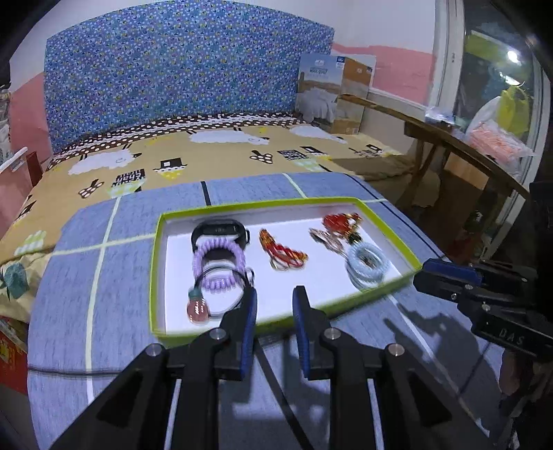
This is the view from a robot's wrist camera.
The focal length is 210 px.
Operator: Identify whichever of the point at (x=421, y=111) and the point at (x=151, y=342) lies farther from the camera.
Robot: the point at (x=421, y=111)
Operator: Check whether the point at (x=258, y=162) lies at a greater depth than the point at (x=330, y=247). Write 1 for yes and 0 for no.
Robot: 1
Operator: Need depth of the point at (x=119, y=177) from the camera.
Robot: 19.1 inches
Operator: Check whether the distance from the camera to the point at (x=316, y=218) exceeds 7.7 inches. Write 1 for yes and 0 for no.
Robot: 1
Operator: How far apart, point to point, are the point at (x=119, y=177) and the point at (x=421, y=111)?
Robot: 58.7 inches
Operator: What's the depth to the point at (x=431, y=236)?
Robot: 39.5 inches
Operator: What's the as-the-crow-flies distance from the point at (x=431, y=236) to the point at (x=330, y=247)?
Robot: 45.0 inches
